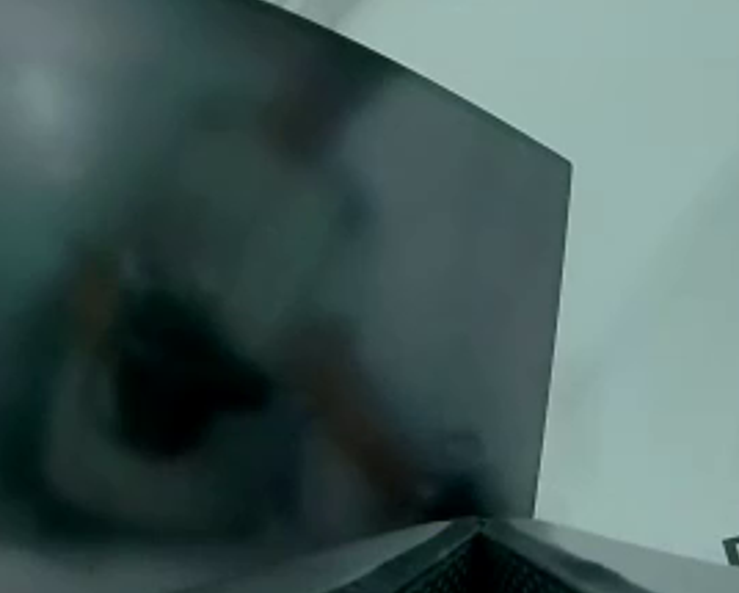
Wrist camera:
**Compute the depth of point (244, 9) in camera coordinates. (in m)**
~0.173 m.

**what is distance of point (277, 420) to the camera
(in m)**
~0.184 m.

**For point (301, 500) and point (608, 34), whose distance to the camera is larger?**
Point (608, 34).

